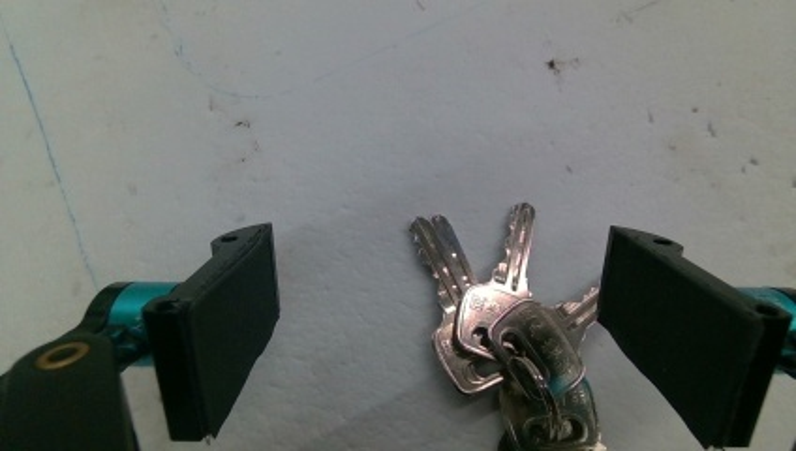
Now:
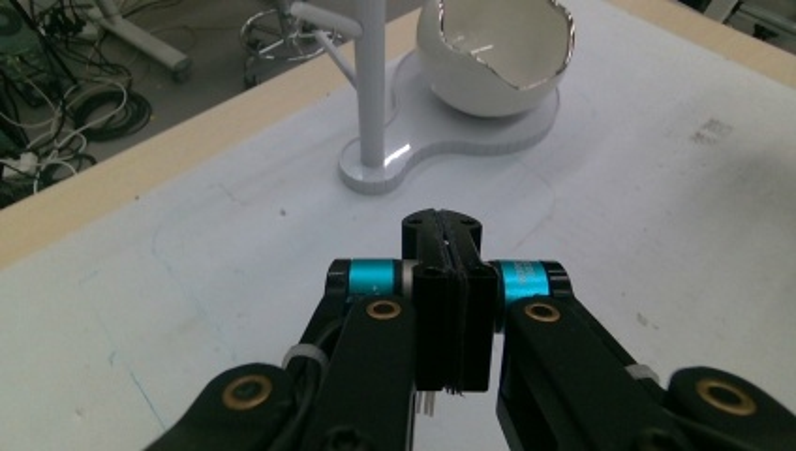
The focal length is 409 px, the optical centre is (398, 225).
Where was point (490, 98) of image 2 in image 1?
out of view
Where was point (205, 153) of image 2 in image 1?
out of view
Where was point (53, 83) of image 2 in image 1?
out of view
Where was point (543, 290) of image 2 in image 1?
on the gripper
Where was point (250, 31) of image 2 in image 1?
out of view
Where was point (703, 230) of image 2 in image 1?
out of view
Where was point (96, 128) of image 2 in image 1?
out of view
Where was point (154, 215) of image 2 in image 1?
out of view
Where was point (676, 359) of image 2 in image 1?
out of view
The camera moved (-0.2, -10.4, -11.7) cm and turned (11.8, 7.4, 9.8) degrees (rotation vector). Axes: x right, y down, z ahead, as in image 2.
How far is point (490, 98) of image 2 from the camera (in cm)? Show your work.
Same point in image 1: out of view, so can't triangulate
Estimated depth ≈ 33.3 cm
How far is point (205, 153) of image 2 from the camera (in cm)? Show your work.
Same point in image 1: out of view, so can't triangulate
Estimated depth ≈ 38.4 cm
